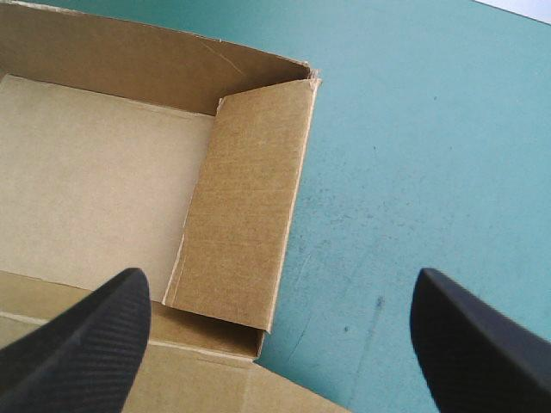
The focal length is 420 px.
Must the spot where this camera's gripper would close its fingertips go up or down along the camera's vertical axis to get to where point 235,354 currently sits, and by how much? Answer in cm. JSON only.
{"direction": "down", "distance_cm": 5.9}

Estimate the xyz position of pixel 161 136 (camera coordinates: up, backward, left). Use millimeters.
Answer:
(46, -389, 104)

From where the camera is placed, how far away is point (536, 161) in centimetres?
42.1

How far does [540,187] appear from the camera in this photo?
41.3cm

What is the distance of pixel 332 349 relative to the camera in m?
0.353

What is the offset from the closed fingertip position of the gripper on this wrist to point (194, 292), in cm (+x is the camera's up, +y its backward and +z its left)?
(-3.8, -16.0, 5.5)

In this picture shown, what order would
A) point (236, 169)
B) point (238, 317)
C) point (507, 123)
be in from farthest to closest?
point (507, 123), point (236, 169), point (238, 317)

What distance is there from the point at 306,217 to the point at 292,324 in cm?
9.4

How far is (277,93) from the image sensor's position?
0.305 meters

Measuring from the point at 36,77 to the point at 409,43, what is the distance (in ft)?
1.204

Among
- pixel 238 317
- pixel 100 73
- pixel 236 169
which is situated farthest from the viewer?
pixel 100 73

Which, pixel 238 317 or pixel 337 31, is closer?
pixel 238 317

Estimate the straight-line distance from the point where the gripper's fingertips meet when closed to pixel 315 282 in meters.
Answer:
0.254

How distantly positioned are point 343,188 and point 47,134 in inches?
10.63

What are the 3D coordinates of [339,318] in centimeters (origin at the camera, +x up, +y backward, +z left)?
(-11.2, -36.1, -5.5)

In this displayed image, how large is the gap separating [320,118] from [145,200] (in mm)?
183

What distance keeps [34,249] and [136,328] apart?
288 millimetres

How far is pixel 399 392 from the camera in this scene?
0.346m

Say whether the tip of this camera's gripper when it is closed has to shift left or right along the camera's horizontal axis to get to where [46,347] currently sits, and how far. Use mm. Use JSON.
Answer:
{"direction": "left", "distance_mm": 43}

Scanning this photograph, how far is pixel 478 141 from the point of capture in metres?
0.423

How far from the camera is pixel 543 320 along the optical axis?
0.373m

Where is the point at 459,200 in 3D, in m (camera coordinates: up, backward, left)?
(-0.013, -0.403, -0.174)

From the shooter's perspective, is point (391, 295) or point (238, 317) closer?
point (238, 317)

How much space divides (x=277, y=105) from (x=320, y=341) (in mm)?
197

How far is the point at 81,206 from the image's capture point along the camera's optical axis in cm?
36.4

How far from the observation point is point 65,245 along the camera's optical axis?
353mm

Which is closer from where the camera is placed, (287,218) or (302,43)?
(287,218)
